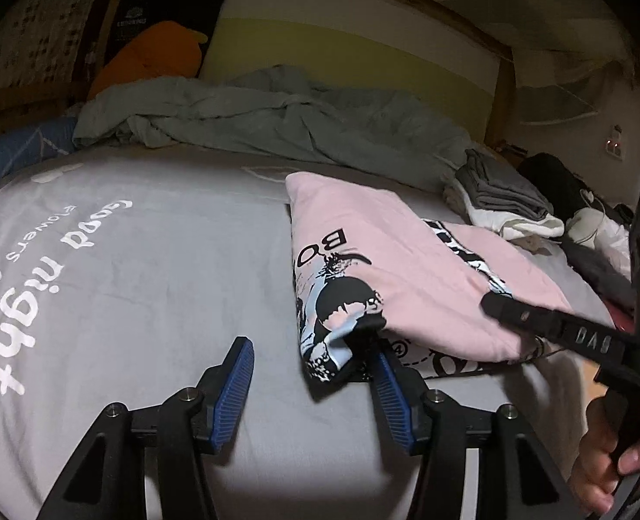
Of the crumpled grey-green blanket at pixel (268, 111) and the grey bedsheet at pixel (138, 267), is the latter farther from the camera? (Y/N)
N
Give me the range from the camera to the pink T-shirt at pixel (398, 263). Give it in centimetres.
15 cm
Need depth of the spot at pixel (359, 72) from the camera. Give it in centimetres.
93 cm
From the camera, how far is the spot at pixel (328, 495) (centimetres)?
7 cm
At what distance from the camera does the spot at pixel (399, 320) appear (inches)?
4 in
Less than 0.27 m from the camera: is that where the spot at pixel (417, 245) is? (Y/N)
Y
